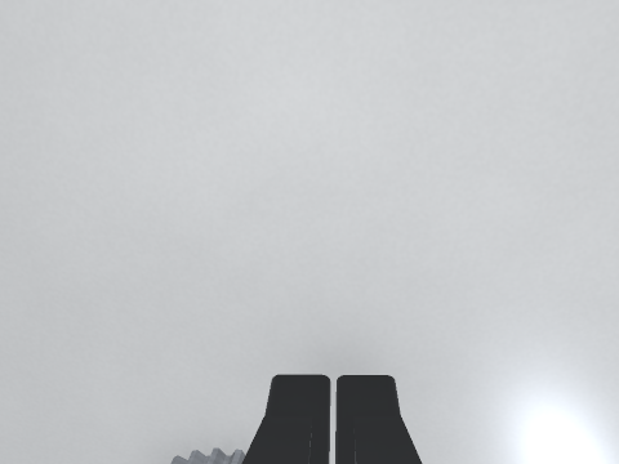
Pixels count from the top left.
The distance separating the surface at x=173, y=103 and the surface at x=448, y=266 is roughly 0.046 meters.
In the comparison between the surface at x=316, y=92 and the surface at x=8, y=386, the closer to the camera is the surface at x=316, y=92.
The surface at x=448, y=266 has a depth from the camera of 0.070 meters.
